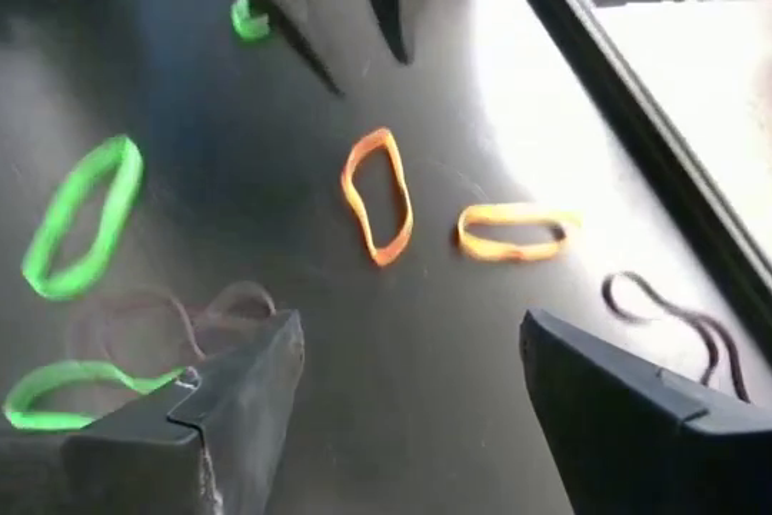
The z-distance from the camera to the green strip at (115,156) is 0.224 m.
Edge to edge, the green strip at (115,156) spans 0.034 m.
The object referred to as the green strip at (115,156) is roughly 0.084 m long.
